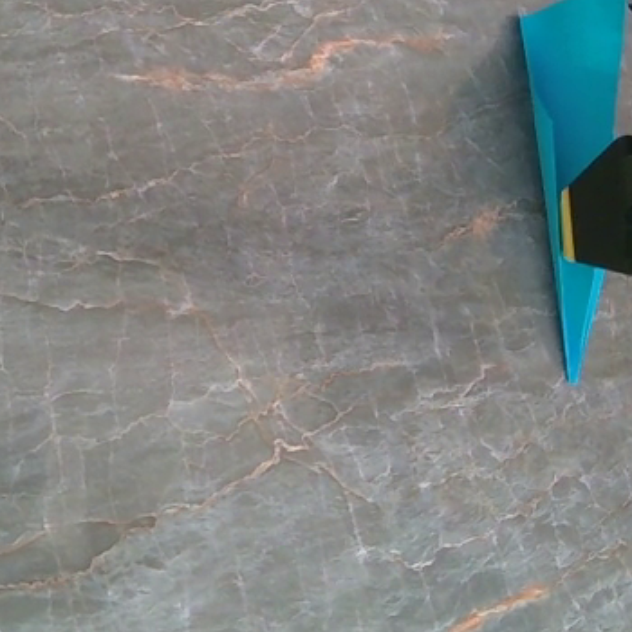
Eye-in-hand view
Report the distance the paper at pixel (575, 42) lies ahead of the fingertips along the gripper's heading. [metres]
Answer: Around 0.304 metres.
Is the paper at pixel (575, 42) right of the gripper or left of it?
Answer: Right.
